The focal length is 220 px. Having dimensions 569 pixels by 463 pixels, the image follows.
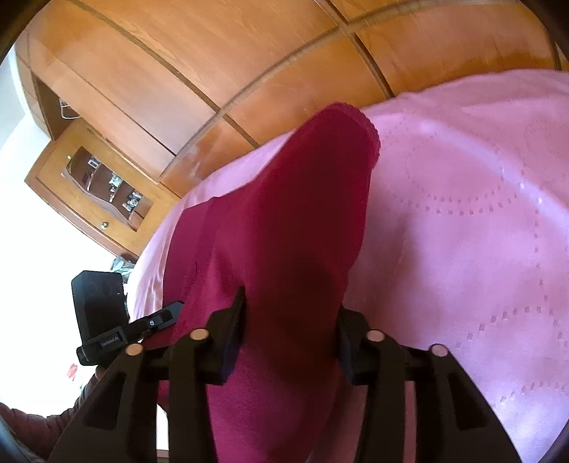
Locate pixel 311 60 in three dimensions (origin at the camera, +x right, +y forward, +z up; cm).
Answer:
(5.3, 34.5, 33.5)

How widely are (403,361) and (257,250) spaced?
0.239 ft

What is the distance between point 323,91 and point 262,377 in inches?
19.16

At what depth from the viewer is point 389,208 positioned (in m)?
0.176

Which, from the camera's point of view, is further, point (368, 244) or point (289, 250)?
point (368, 244)

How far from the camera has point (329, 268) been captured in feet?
0.323

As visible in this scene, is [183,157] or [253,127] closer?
[253,127]

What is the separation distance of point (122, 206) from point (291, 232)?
2.260 meters

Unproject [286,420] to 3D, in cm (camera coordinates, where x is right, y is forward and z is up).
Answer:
(0.1, 7.2, -8.2)

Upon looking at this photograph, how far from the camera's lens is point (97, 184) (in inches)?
63.48

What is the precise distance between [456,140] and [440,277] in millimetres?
134

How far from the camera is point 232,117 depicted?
52.5 cm

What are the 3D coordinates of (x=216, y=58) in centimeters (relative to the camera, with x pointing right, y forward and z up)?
(-15.0, 37.2, 38.4)

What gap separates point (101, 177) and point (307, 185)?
247.5 centimetres

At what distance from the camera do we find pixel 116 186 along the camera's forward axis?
5.750ft

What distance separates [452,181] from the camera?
144 mm

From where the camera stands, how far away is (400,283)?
0.139 meters

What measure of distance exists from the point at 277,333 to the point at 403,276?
10.2 cm

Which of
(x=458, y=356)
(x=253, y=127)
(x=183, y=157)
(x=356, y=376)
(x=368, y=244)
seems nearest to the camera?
(x=356, y=376)

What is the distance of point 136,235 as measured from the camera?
158.8 centimetres

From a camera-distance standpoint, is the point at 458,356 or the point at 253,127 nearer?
the point at 458,356

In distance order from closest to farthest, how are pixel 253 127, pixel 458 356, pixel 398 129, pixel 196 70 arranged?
pixel 458 356 → pixel 398 129 → pixel 196 70 → pixel 253 127

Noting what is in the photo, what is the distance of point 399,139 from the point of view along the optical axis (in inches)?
8.42
